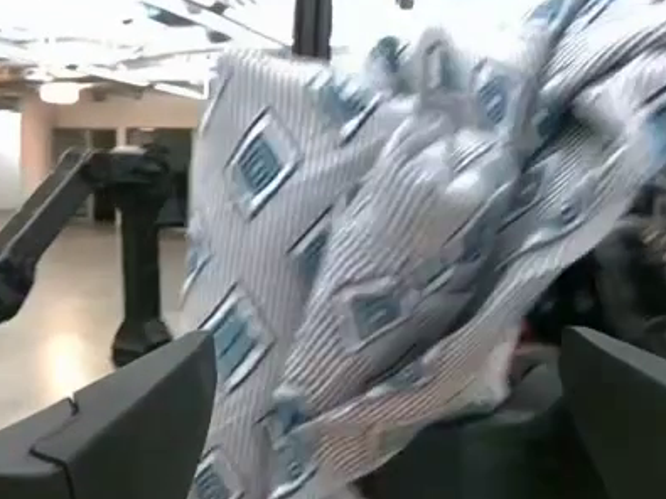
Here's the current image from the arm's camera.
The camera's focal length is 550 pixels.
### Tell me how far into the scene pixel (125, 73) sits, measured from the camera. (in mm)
4217 mm

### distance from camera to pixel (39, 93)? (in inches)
163.3 in

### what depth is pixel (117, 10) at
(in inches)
158.4 in

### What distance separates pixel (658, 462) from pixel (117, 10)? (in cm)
462.6 cm

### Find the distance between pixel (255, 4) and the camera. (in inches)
157.9 in

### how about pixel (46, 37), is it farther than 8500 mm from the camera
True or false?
false

